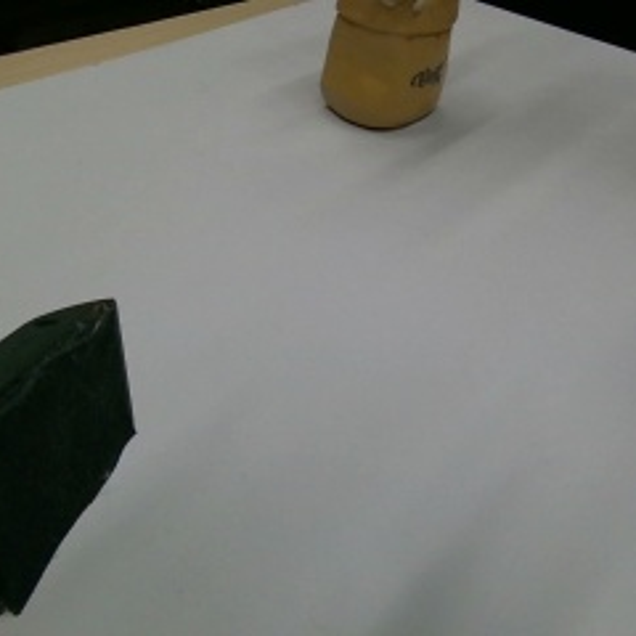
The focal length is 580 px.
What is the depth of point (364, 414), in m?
0.21
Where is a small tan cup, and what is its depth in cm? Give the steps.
Location: (390, 41)
Edges: (328, 46), (442, 70)
Size in the image = sqrt((442 - 328)^2 + (70 - 46)^2) = 116 px
Real size: about 7.3 cm
Distance from the camera = focal length * real size / size in the image = 580 * 7.3 / 116 = 36.5 cm
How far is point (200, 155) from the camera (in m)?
0.32
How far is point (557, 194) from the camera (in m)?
0.34
